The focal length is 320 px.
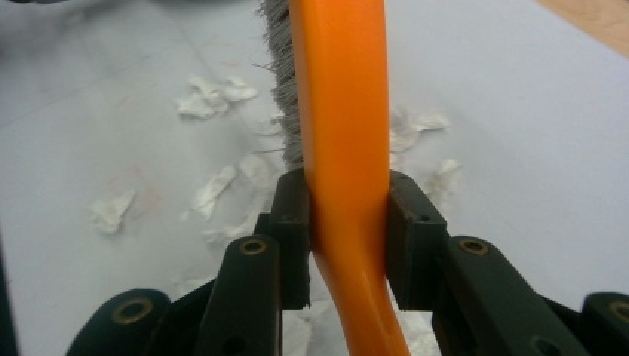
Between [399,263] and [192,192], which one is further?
[192,192]

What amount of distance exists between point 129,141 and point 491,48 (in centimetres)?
32.3

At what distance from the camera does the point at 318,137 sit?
8.5 centimetres

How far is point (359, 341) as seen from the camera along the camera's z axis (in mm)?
93

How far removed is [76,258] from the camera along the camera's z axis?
0.743 ft

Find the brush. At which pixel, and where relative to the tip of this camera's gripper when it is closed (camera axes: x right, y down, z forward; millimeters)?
[341,111], offset (-2, -25, -30)

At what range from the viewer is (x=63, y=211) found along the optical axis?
0.244 metres

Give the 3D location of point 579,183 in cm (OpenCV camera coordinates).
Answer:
(18.7, 0.3, 22.4)

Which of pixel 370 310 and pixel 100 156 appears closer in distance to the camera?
pixel 370 310

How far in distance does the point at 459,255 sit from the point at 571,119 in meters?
0.251

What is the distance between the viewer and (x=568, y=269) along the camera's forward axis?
0.201 metres

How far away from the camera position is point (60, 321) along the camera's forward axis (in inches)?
8.21

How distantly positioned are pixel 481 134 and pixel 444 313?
21.0 centimetres

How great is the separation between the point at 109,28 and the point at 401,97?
30.7 centimetres

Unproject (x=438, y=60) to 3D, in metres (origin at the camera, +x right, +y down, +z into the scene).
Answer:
(0.110, -0.104, 0.281)

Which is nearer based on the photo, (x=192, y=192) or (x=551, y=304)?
(x=551, y=304)

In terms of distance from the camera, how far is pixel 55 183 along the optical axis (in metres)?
0.256

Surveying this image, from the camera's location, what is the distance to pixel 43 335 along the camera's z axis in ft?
0.674
